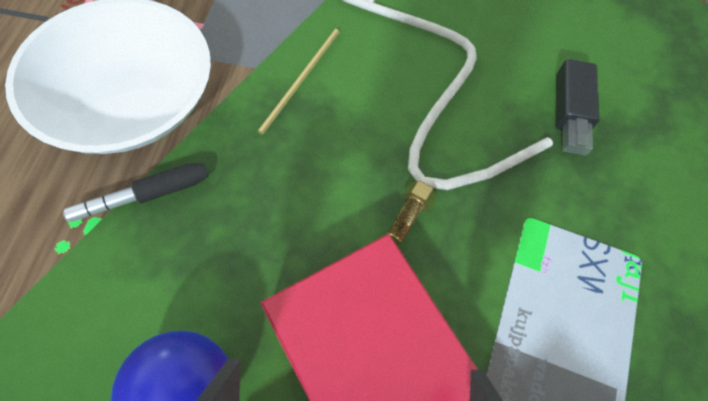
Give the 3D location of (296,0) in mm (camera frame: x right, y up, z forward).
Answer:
(-33, 115, 285)

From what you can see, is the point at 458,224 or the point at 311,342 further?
the point at 458,224

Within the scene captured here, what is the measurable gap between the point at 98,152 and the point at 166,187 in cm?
3.0

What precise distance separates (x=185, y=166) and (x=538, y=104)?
17.9cm

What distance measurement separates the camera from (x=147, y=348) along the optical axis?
163 mm

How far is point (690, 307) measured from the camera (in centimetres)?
21.6

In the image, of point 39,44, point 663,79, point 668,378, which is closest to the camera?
point 668,378

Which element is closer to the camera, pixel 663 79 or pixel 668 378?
pixel 668 378

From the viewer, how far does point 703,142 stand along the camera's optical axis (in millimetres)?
255

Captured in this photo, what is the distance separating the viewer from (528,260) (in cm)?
22.0

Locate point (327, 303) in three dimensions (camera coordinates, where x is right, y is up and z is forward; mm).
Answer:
(-10, -38, 183)

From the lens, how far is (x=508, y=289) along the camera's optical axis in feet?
0.703

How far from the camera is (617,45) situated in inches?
11.08

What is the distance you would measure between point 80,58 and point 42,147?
47 millimetres

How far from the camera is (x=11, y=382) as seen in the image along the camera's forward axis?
0.188 m

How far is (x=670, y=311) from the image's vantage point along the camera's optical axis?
21.5 cm

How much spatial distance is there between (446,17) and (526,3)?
5.1 centimetres
